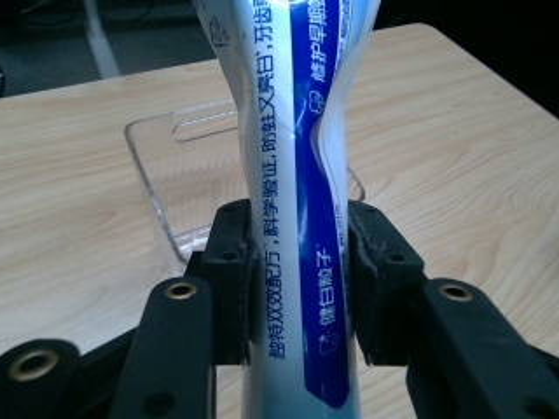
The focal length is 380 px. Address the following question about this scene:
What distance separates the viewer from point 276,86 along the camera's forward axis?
8.2 centimetres

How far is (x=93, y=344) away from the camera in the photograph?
0.785ft

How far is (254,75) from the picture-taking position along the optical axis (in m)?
0.083

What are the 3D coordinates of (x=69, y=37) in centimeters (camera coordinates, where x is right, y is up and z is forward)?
(-85.9, 70.2, 149.2)

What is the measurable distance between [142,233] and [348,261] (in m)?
0.241

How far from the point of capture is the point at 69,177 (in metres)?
0.312

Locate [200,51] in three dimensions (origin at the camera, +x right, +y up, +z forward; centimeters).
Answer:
(-33.8, 66.9, 158.6)

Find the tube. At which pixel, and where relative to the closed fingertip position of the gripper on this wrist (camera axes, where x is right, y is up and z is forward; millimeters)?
(299,217), offset (1, 6, -31)

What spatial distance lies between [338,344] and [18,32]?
1.887m

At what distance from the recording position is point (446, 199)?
1.226 ft

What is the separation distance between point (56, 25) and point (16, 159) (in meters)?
1.583

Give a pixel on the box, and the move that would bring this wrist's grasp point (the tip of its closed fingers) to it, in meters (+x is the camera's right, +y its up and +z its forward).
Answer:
(166, 164), offset (-0.078, 0.037, 0.132)

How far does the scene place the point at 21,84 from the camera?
1.293 m

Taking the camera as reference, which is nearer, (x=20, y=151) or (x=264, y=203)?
(x=264, y=203)

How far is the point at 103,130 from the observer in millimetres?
352

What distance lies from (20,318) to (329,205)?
0.822ft

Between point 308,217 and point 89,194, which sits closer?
point 308,217

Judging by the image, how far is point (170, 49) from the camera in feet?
5.122

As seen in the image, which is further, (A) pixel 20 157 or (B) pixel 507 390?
(A) pixel 20 157
